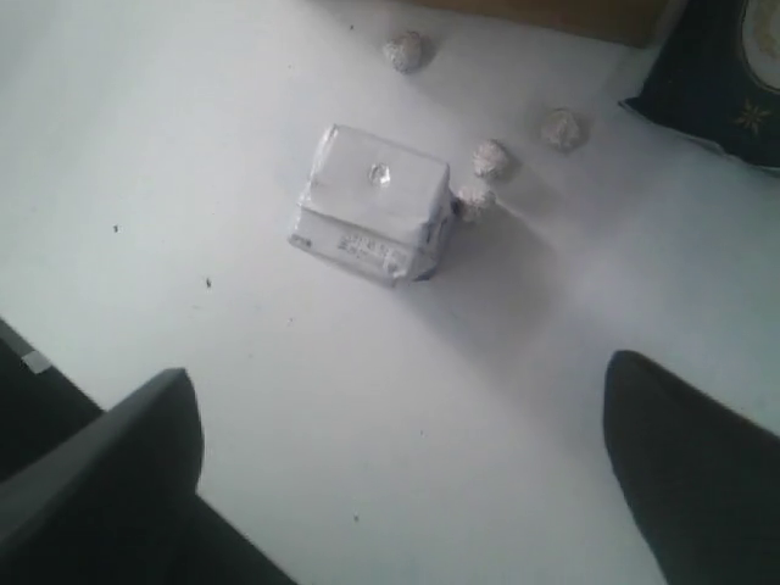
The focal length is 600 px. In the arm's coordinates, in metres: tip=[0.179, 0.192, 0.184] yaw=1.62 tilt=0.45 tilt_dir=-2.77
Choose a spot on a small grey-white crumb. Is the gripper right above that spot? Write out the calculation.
Small grey-white crumb: at (405, 49)
Spot straight below the gripper: (438, 358)
Offset right in the image ≈ -0.018 m
Offset up in the image ≈ 0.156 m
Image right, in the arm's axes = (cos(yaw), sin(yaw)) = (cos(1.62), sin(1.62)) = (-0.049, 0.999)
Image up, in the arm's axes = (-sin(yaw), cos(yaw)) = (-0.999, -0.049)
Move = offset right × image right + offset up × image up = -0.018 × (-0.049, 0.999) + 0.156 × (-0.999, -0.049) = (-0.155, -0.026) m
Goal = tip + move = (0.179, 0.192) + (-0.155, -0.026) = (0.024, 0.166) m
Length of the move = √((-0.155)² + (-0.026)²) = 0.157 m
Lined up (within 0.02 m)? 0.157 ≥ 0.02, so no
